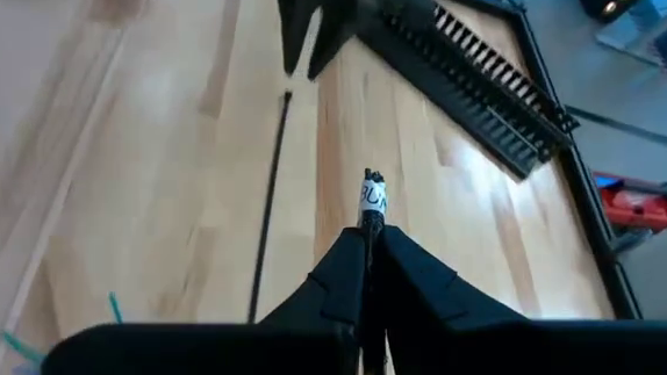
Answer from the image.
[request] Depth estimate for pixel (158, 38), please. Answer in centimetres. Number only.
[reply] 35.4
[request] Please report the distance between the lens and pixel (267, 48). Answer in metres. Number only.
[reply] 0.397
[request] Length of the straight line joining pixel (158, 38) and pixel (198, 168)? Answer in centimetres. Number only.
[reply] 14.2
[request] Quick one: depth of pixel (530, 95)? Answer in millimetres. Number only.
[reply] 470
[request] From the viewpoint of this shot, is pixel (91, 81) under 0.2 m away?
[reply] no
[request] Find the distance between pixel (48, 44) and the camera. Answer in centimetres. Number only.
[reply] 31.4
